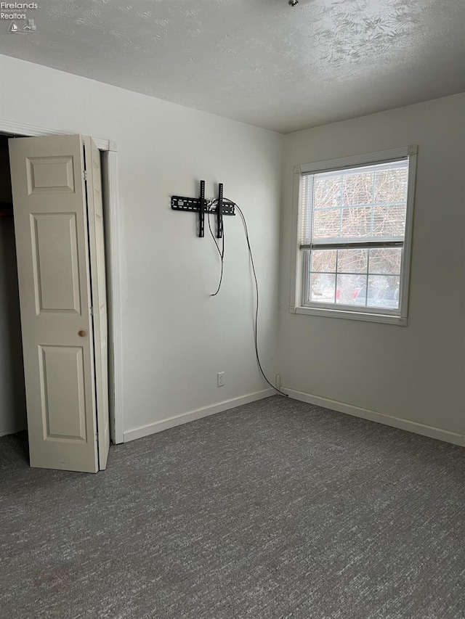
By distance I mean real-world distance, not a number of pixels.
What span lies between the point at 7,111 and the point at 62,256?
36.7 inches

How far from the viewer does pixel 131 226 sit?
3.23 meters

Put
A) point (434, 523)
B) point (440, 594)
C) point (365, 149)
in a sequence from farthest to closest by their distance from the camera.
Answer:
1. point (365, 149)
2. point (434, 523)
3. point (440, 594)

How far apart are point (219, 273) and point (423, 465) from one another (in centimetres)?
220

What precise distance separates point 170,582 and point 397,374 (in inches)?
97.8

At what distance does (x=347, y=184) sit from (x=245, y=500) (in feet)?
9.19

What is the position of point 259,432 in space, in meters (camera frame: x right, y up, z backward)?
(0.23, -1.01, -3.55)

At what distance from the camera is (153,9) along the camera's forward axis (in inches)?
80.1

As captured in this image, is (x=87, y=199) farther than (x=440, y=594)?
Yes

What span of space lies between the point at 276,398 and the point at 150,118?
9.27ft

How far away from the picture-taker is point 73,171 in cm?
257

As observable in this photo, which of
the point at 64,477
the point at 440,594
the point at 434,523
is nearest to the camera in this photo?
the point at 440,594

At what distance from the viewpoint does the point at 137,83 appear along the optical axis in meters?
2.97

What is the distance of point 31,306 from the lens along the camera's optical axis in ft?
8.89

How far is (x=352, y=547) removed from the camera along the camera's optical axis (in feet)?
7.06

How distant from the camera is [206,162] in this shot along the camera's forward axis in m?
3.66

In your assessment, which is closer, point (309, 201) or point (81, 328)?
point (81, 328)

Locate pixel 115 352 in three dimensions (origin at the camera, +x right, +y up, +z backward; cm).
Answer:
(-88, -32, -323)

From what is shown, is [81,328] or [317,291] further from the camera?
[317,291]

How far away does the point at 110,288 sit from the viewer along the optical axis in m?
3.16

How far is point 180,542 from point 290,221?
309 centimetres

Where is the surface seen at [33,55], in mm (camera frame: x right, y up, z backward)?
(-1181, 1512, -2555)

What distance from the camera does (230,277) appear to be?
3.97 metres
